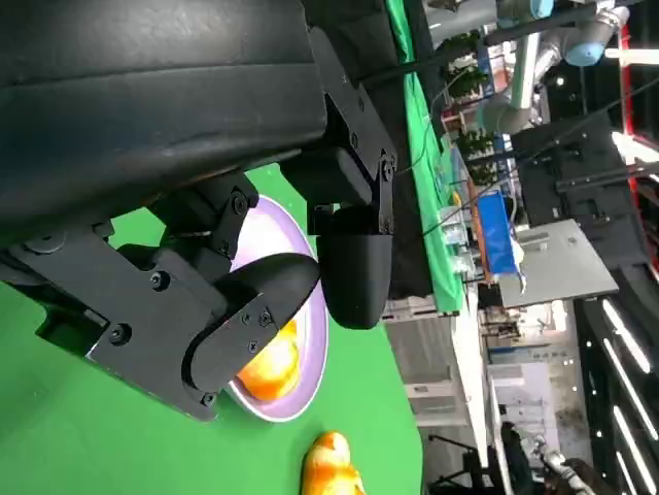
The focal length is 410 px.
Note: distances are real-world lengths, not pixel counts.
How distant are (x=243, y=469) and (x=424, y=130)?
3.177 ft

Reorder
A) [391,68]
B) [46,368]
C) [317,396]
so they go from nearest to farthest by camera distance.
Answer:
[46,368] < [317,396] < [391,68]

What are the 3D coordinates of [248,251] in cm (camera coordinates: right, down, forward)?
(-8.0, 0.2, 37.8)

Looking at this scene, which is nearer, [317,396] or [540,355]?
[317,396]

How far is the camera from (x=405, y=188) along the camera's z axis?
1085 mm

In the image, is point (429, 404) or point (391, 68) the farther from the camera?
point (429, 404)

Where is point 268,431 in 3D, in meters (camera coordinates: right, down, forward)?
(-0.060, 0.165, 0.364)

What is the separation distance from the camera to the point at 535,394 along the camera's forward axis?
14.061ft

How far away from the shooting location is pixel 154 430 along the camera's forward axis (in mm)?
255

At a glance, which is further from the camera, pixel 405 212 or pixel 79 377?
pixel 405 212

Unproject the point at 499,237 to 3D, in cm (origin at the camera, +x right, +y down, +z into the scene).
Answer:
(46.6, -3.2, 114.6)

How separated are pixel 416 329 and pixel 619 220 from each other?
4.727 ft

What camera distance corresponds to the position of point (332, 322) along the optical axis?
21.34 inches

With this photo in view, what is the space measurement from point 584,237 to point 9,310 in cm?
179.8

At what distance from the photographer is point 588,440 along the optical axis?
4381 millimetres

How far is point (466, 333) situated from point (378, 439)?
103.3 centimetres

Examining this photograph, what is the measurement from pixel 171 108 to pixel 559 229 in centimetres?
188.5

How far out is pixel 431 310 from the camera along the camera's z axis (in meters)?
1.250

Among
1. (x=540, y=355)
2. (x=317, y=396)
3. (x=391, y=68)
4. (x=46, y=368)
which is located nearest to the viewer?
(x=46, y=368)

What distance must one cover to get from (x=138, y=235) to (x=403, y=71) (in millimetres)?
848

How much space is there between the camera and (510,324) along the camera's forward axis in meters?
4.625

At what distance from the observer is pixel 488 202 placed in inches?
45.70

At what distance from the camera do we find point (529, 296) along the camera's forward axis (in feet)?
4.541
